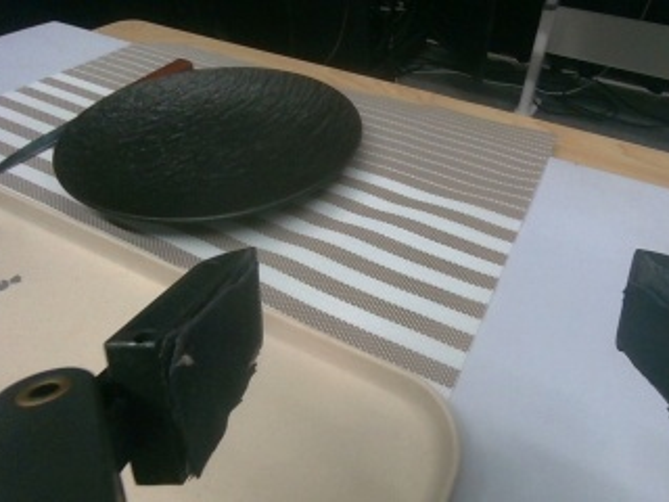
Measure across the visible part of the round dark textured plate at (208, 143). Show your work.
Real size: about 20.3 cm
Edges: (55, 161), (360, 127)
Size in pixels = sqrt((360 - 55)^2 + (161 - 127)^2) = 307 px
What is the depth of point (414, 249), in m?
0.280
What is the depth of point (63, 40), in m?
0.486
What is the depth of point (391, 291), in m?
0.255
